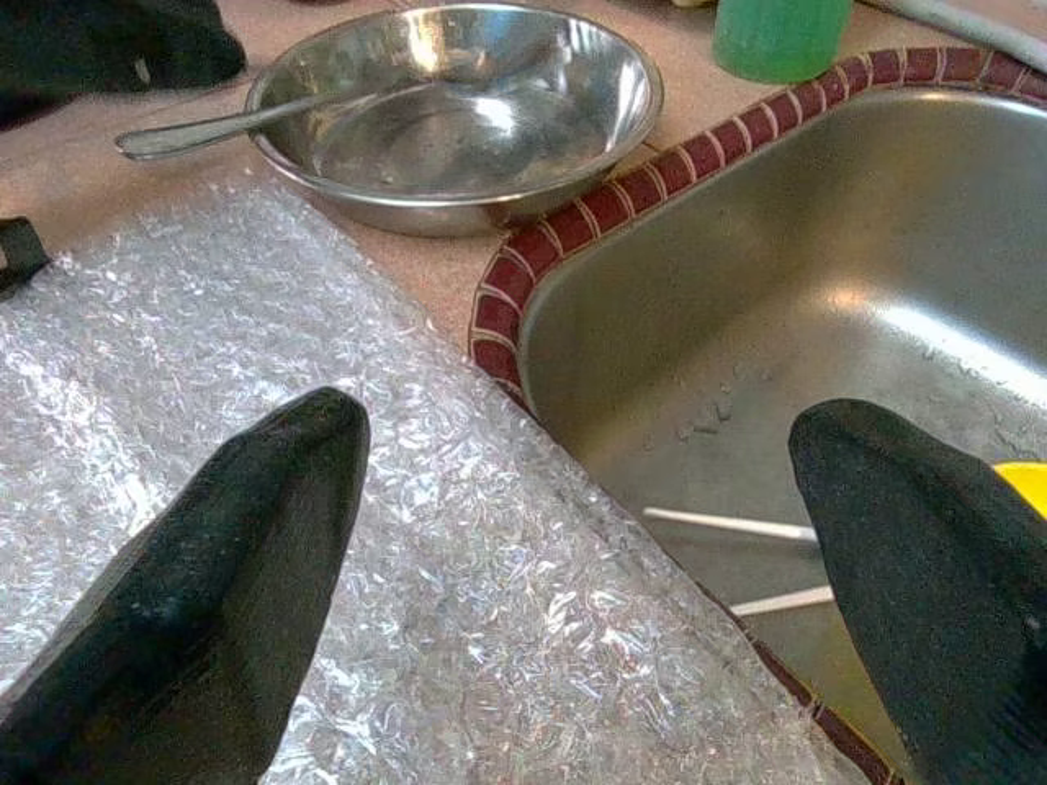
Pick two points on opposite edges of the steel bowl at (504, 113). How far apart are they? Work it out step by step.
True size ≈ 15.1 cm
Edges: (257, 144), (661, 95)
Size in the image = √((661 − 257)² + (144 − 95)²) = 407 px
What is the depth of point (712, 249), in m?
0.320
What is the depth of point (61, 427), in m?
0.172
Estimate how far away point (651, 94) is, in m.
0.251
